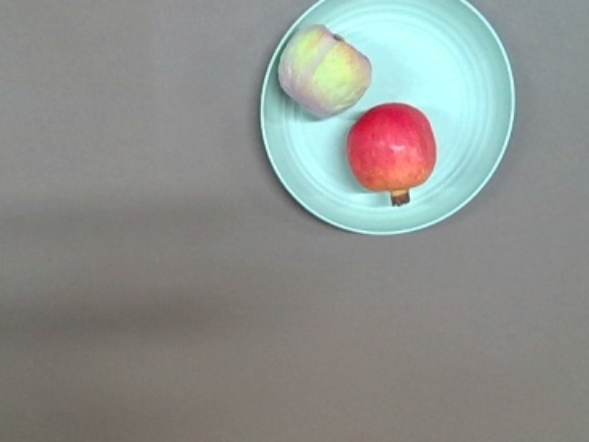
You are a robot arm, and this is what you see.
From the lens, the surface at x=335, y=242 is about 60.4 cm away.
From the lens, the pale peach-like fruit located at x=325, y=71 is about 51.8 cm away.
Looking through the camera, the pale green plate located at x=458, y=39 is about 56.5 cm away.
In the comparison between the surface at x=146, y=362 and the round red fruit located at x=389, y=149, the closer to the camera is the round red fruit located at x=389, y=149.
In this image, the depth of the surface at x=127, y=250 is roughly 60.0 cm.
